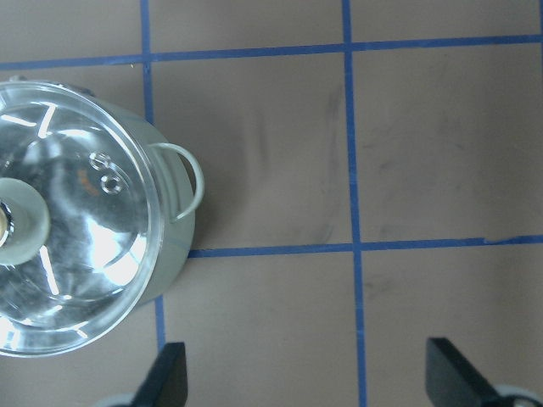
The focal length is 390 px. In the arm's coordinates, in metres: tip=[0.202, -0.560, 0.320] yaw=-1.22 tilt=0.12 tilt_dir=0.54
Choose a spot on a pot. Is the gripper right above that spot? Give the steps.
Pot: at (98, 201)
Spot straight below the gripper: (290, 257)
Offset right in the image ≈ -0.190 m
Offset up in the image ≈ 0.068 m
Image right, in the arm's axes = (cos(yaw), sin(yaw)) = (cos(-1.22), sin(-1.22)) = (0.344, -0.939)
Image up, in the arm's axes = (-sin(yaw), cos(yaw)) = (0.939, 0.344)
Move = offset right × image right + offset up × image up = -0.190 × (0.344, -0.939) + 0.068 × (0.939, 0.344) = (-0.002, 0.202) m
Goal = tip + move = (0.202, -0.560) + (-0.002, 0.202) = (0.200, -0.358) m
Distance to move = √((-0.002)² + 0.202²) = 0.202 m
Lined up (within 0.02 m)? 0.202 ≥ 0.02, so no
